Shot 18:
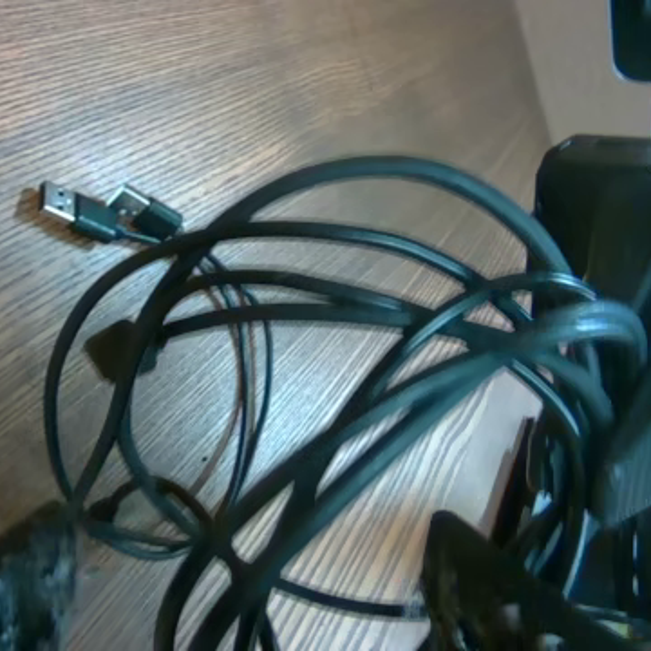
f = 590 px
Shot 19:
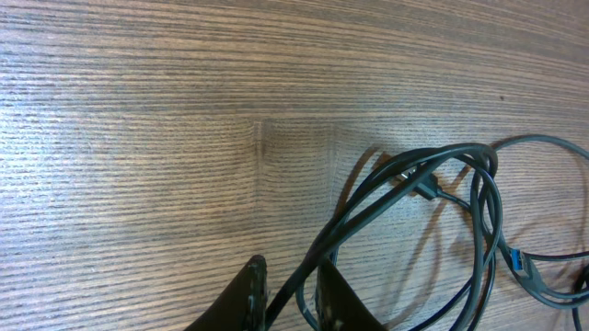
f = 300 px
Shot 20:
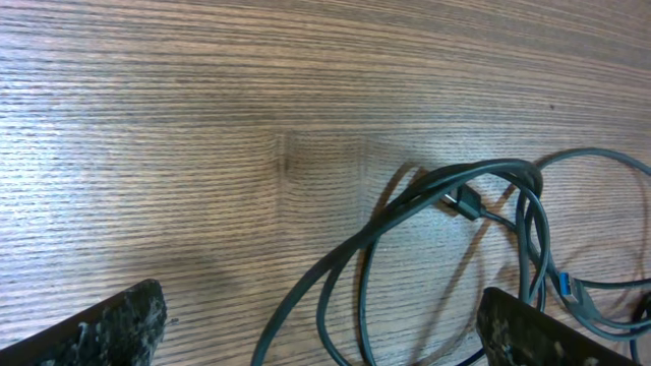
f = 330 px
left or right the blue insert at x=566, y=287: right
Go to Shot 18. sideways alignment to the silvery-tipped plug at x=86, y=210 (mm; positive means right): -62
